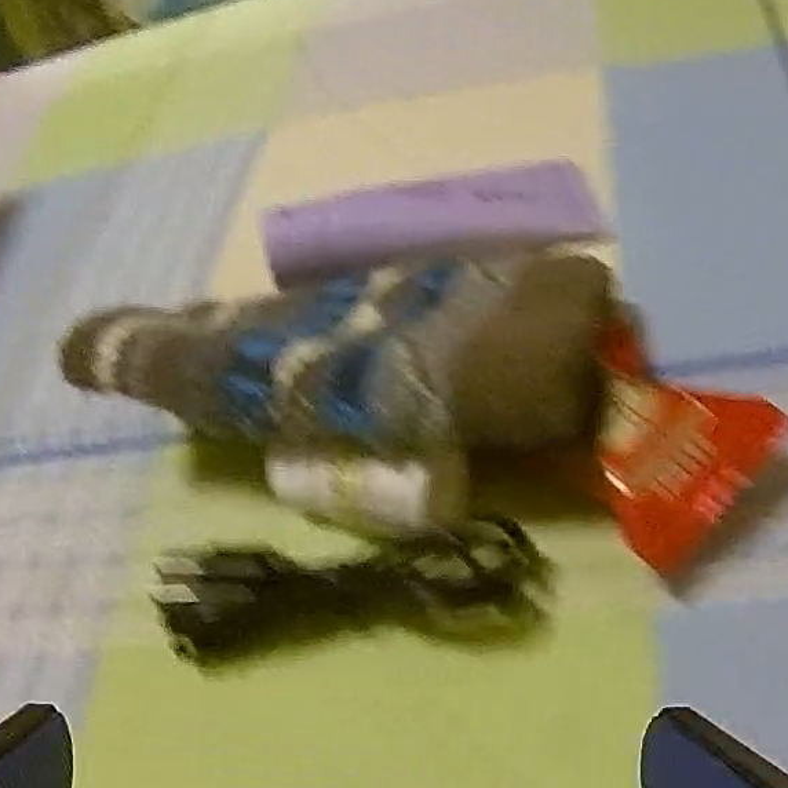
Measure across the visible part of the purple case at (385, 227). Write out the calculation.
Actual size ~ 11.2 cm
Edge pixels: (265, 246), (594, 195)
Size in pixels = sqrt((594 - 265)**2 + (246 - 195)**2) = 333 px
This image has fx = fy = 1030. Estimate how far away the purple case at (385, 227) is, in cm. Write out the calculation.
Depth = focal length * actual size / size in pixels = 1030 * 11.2 / 333 = 34.6 cm
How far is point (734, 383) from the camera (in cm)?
27.2
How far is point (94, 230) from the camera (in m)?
0.422
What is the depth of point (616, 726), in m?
0.222
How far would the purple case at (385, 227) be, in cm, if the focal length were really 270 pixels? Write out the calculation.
Depth = focal length * actual size / size in pixels = 270 * 11.2 / 333 = 9.1 cm
